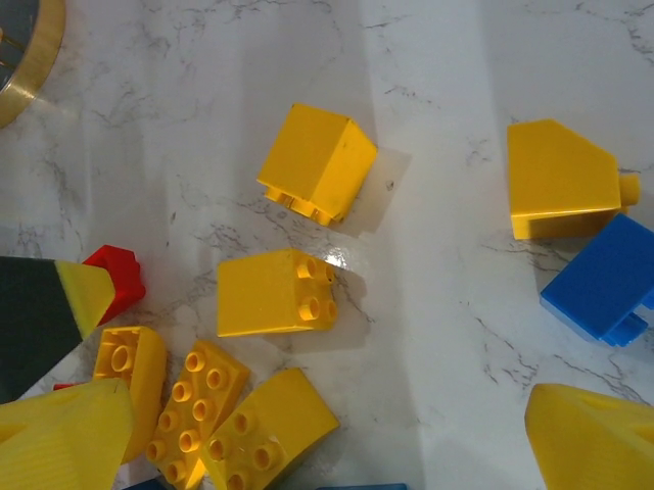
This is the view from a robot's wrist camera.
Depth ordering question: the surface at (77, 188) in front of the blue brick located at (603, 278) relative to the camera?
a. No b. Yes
a
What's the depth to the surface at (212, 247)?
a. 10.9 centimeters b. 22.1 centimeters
b
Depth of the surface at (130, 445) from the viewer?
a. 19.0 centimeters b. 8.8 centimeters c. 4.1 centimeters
a
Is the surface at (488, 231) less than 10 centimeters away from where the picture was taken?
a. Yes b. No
b
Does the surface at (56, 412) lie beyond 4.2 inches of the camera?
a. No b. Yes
a
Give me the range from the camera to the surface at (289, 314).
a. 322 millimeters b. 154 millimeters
b
